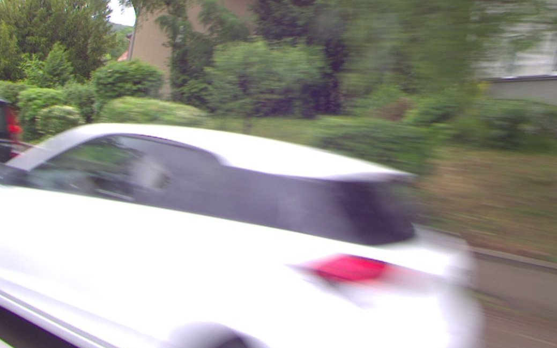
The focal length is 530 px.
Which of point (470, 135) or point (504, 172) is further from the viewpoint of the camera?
point (470, 135)

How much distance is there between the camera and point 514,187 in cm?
705

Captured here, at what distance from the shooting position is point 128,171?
9.81 ft

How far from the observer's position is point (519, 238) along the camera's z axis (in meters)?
5.77

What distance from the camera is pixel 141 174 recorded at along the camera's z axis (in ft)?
9.42

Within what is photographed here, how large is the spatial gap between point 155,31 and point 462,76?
1714cm

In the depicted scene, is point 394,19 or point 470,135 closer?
point 394,19

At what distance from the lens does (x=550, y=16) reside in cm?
480

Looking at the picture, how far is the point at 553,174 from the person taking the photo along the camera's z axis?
7.41 metres

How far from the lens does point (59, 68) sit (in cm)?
1707

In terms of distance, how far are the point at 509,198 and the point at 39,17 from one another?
78.6 feet

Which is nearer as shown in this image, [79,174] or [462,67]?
[79,174]

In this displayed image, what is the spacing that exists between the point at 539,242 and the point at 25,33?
2507cm

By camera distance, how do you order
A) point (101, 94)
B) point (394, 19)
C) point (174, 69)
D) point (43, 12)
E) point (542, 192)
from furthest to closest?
point (43, 12)
point (174, 69)
point (101, 94)
point (542, 192)
point (394, 19)

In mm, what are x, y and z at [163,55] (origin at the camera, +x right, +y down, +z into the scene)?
(-4701, -4640, 21104)

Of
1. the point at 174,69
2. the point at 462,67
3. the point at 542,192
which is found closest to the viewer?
the point at 462,67

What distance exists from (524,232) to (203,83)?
1266 centimetres

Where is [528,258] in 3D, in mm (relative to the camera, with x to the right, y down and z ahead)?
(2407, 769, 5229)

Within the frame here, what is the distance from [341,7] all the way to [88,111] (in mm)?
12228

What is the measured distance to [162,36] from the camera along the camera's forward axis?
20950 millimetres

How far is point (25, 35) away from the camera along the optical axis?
2561 cm

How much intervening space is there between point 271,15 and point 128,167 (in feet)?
52.3

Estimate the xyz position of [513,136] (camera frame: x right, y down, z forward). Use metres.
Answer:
(3.84, -0.60, 8.70)
